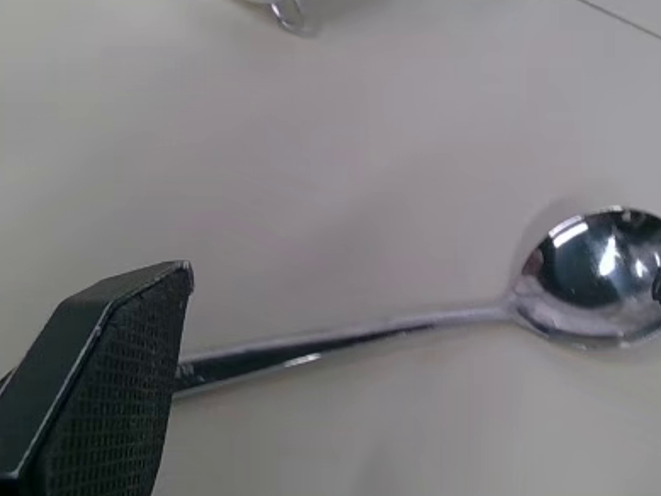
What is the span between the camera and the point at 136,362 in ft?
0.260

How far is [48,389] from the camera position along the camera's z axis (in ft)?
0.207

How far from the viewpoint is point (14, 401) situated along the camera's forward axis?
6.2 centimetres

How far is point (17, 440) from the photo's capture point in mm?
58

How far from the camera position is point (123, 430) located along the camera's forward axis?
7.4 cm

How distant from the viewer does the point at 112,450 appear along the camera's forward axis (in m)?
0.071

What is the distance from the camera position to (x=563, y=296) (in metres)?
0.194

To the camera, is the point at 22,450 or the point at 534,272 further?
the point at 534,272

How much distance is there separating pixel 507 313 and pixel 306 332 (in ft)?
0.190

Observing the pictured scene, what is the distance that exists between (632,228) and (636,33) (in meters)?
0.133

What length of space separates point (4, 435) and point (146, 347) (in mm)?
25

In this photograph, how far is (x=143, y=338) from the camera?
0.082m

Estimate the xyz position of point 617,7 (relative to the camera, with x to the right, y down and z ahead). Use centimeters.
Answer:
(13.1, -11.0, 30.6)

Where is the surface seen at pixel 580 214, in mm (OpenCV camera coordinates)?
(80, -11, 215)

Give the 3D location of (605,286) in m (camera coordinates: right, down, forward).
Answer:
(0.080, 0.011, 0.195)

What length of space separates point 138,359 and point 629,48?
0.276 metres

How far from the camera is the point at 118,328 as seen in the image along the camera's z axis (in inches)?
2.89

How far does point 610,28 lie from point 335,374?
21.7cm

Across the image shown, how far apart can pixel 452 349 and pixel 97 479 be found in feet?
0.415
